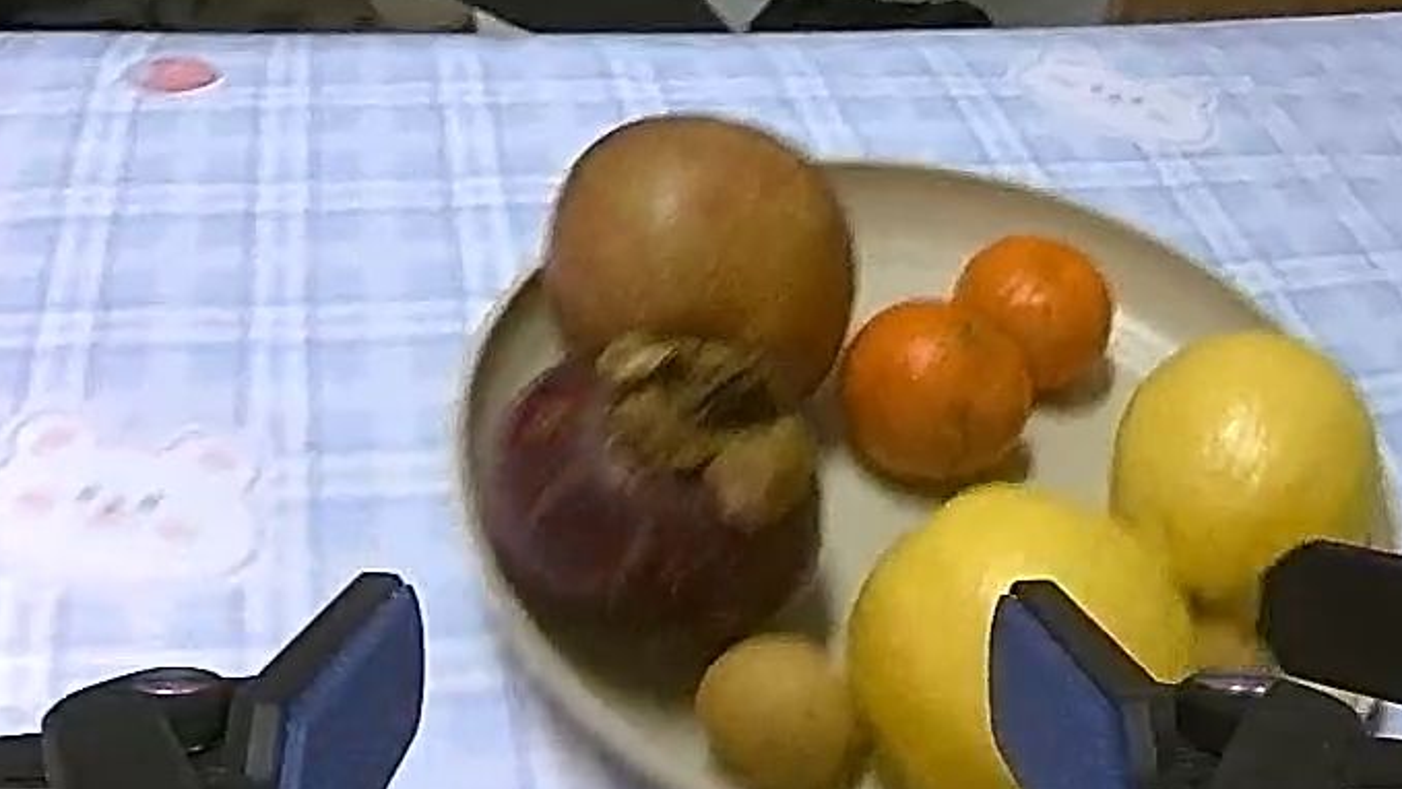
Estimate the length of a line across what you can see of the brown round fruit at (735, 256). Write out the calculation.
Physical span ~ 6.0 cm
Endpoints: (554, 208), (853, 288)
Span in pixels = sqrt((853 - 554)**2 + (288 - 208)**2) = 310 px
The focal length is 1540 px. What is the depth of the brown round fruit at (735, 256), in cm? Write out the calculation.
Depth = focal length * physical span / span in pixels = 1540 * 6.0 / 310 = 29.8 cm
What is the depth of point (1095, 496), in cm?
31.7
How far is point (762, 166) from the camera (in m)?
0.298
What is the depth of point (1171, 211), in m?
0.418
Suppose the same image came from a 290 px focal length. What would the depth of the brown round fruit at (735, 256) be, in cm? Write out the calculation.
Depth = focal length * physical span / span in pixels = 290 * 6.0 / 310 = 5.6 cm
